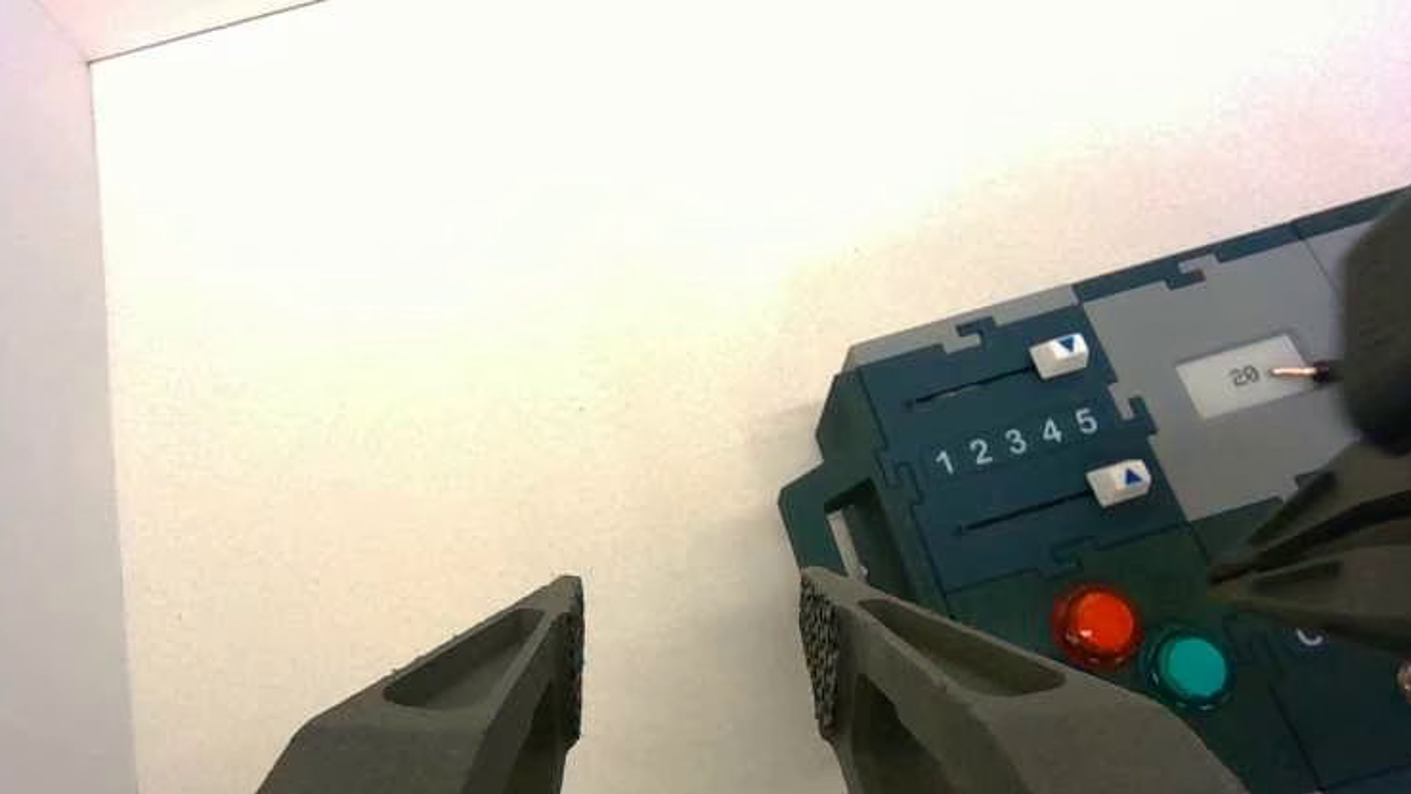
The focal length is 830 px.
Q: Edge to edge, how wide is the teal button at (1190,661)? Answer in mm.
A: 25 millimetres
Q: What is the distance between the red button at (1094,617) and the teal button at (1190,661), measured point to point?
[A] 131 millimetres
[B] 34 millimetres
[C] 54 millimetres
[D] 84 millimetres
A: B
